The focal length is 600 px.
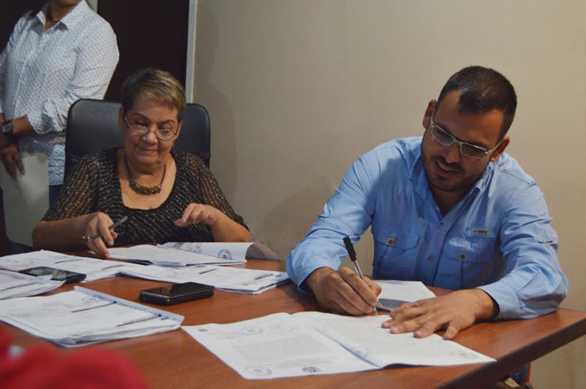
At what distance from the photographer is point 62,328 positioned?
979 millimetres

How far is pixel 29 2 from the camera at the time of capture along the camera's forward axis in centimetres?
353

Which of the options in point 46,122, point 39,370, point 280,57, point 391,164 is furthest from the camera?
point 280,57

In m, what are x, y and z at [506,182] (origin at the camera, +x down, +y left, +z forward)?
(-0.03, -0.60, 1.68)

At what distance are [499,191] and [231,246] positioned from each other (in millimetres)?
800

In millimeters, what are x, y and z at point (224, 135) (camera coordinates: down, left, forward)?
(-341, 398, 3488)

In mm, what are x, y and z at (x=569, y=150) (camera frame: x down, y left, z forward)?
(-162, -1020, 2217)

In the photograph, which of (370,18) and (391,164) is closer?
(391,164)

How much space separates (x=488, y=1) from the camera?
7.84ft

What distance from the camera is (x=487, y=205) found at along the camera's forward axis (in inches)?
65.8

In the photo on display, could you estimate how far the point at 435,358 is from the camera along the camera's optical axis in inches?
39.3

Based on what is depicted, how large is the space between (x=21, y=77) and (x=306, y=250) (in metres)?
1.79

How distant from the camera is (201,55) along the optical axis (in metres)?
3.62

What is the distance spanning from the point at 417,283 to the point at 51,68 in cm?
187

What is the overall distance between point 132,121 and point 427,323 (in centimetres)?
133

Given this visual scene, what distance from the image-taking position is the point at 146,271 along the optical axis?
1.49m

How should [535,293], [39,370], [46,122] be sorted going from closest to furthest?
[39,370], [535,293], [46,122]

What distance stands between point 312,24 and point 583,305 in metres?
1.79

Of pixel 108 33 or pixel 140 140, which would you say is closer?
pixel 140 140

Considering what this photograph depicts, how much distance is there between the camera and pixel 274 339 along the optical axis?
3.38ft

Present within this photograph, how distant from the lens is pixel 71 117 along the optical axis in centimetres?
223

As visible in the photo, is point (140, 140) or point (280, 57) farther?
point (280, 57)

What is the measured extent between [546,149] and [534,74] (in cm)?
29
